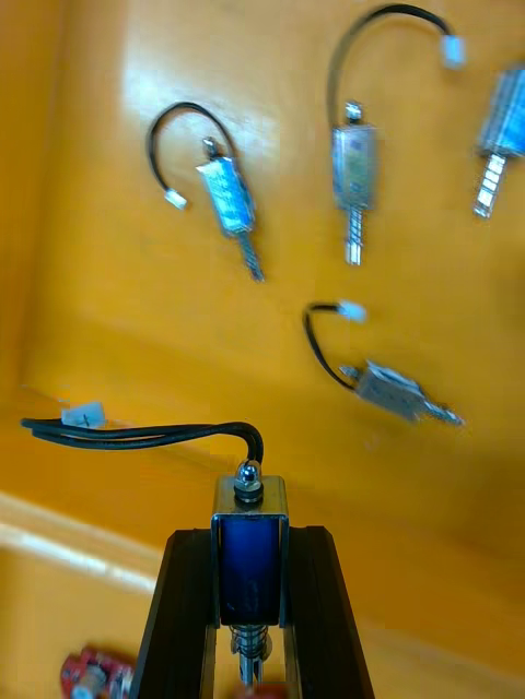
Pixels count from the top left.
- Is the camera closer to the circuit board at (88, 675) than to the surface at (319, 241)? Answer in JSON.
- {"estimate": false}
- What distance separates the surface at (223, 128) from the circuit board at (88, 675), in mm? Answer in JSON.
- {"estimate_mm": 344}
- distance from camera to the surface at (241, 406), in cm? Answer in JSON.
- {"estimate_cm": 22.1}
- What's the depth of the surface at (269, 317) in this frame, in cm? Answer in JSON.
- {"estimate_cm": 20.3}
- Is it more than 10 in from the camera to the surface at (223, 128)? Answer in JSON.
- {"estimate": false}
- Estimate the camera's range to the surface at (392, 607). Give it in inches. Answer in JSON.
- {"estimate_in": 7.1}
